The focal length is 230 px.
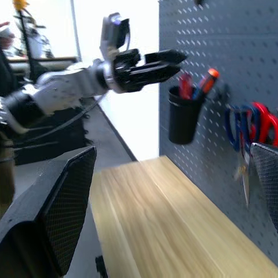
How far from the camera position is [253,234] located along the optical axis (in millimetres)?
456

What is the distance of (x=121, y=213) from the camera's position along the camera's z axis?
0.555m

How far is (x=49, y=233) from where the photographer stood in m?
0.064

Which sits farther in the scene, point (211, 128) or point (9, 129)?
point (211, 128)

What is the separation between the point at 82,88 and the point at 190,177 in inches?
16.87

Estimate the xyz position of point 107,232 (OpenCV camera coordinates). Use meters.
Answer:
(-0.067, 0.205, 0.504)

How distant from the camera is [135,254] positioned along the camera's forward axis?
17.62 inches

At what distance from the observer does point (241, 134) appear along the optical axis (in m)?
0.364

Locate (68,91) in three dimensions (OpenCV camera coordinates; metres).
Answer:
(-0.124, -0.085, 0.412)

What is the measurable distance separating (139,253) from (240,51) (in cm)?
42.5

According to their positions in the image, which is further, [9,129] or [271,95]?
[9,129]

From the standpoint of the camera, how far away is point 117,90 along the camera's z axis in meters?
0.411

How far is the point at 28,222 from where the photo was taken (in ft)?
0.193

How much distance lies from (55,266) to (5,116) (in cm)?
39.1

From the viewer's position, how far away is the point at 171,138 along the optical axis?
1.746ft

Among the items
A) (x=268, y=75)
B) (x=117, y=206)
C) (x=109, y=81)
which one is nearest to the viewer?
(x=268, y=75)

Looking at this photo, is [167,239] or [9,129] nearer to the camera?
[9,129]

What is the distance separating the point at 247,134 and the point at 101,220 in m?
0.375

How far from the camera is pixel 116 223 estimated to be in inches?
20.77

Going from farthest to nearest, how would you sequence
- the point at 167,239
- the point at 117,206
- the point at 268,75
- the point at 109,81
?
the point at 117,206 > the point at 167,239 > the point at 109,81 > the point at 268,75

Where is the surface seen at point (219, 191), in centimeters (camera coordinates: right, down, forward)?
(20.1, 13.1, 56.0)

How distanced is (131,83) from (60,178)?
0.344 meters

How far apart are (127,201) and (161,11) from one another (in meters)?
0.537
